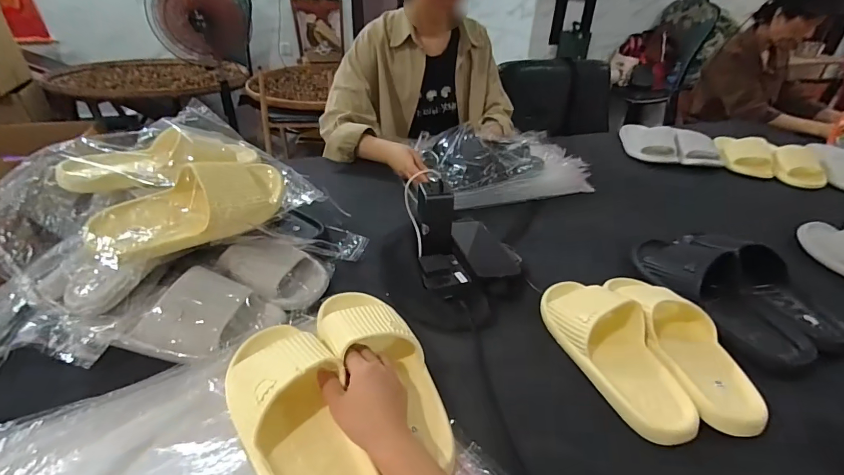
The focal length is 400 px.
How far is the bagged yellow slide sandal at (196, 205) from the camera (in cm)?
55.0
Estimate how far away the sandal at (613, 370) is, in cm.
50.8
